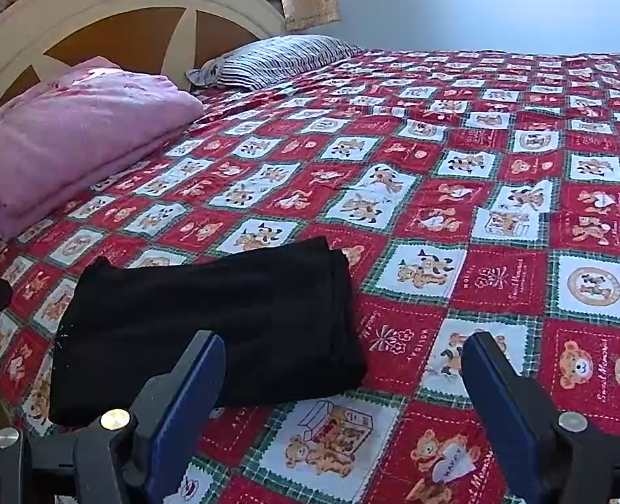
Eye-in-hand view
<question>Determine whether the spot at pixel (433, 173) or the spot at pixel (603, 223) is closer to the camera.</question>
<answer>The spot at pixel (603, 223)</answer>
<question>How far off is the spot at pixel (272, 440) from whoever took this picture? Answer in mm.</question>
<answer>264 mm</answer>
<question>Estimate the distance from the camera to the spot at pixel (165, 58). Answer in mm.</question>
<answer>1257 mm</answer>
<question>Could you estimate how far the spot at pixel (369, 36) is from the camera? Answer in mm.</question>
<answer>2270 mm</answer>
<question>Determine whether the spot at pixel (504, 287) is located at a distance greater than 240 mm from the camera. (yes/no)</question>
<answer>Yes</answer>
